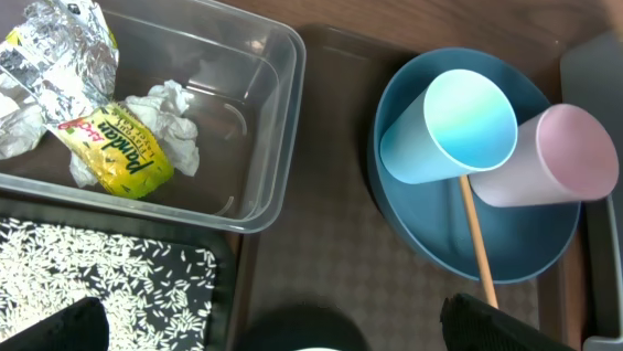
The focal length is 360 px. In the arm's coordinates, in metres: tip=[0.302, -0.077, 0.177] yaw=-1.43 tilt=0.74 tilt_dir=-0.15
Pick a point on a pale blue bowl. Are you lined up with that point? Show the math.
Pale blue bowl: pixel (528, 232)
Where the gripper would land, going straight down: (208, 291)
Offset right in the image ≈ 0.276 m
Offset up in the image ≈ 0.053 m
Image right, in the arm's axes = (cos(yaw), sin(yaw)) = (cos(-1.43), sin(-1.43)) = (0.140, -0.990)
Image up, in the arm's axes = (-sin(yaw), cos(yaw)) = (0.990, 0.140)
Move = offset right * image right + offset up * image up = 0.276 * (0.140, -0.990) + 0.053 * (0.990, 0.140) = (0.091, -0.266) m
Goal = tip + move = (0.302, -0.077) + (0.091, -0.266) = (0.393, -0.343) m
Distance to move = sqrt(0.091^2 + (-0.266)^2) = 0.281 m
Lined up (within 0.02 m)? 0.281 >= 0.02, so no
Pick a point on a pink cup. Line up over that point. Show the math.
Pink cup: pixel (560, 169)
Where the gripper would land, going straight down: (208, 291)
Offset right in the image ≈ 0.250 m
Offset up in the image ≈ 0.093 m
Image right, in the arm's axes = (cos(yaw), sin(yaw)) = (cos(-1.43), sin(-1.43)) = (0.140, -0.990)
Image up, in the arm's axes = (-sin(yaw), cos(yaw)) = (0.990, 0.140)
Move = offset right * image right + offset up * image up = 0.250 * (0.140, -0.990) + 0.093 * (0.990, 0.140) = (0.127, -0.234) m
Goal = tip + move = (0.302, -0.077) + (0.127, -0.234) = (0.429, -0.311) m
Distance to move = sqrt(0.127^2 + (-0.234)^2) = 0.266 m
Lined up before the move (within 0.02 m)? 0.266 >= 0.02, so no
